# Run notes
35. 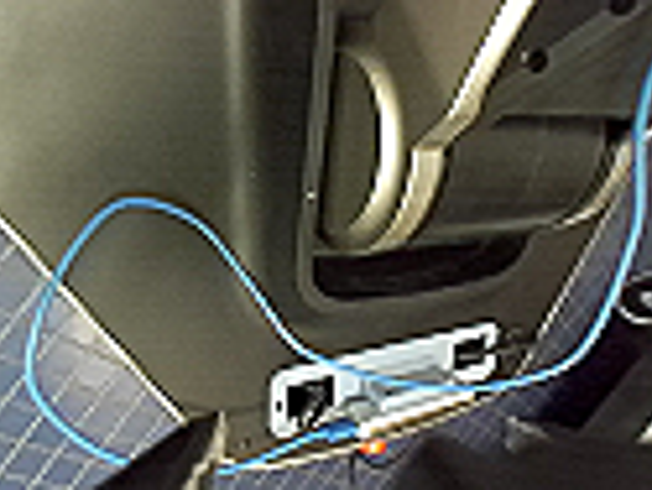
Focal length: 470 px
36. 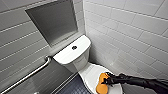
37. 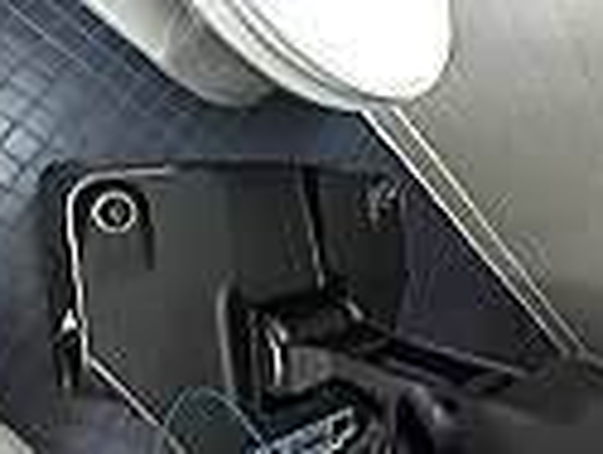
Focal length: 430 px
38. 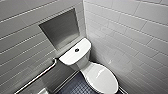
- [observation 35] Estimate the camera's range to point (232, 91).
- roughly 10 inches
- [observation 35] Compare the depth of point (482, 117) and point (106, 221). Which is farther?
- point (106, 221)
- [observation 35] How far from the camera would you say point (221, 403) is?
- roughly 12 inches
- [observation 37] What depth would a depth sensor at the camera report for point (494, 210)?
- roughly 54 inches
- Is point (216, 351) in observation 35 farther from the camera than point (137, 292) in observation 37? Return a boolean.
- false
